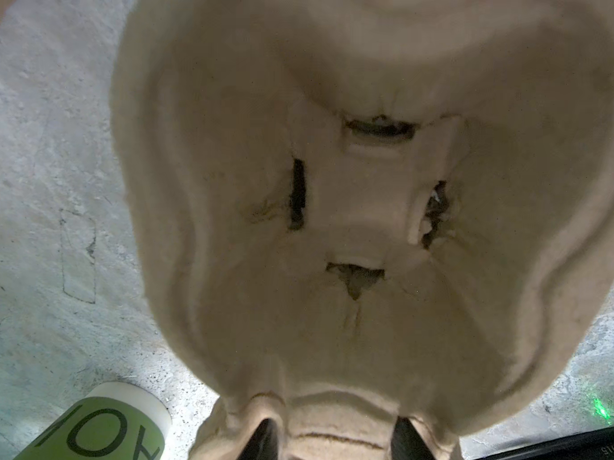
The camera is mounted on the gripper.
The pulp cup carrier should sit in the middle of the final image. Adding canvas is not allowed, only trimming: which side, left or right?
Left

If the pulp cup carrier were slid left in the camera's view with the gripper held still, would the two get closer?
Yes

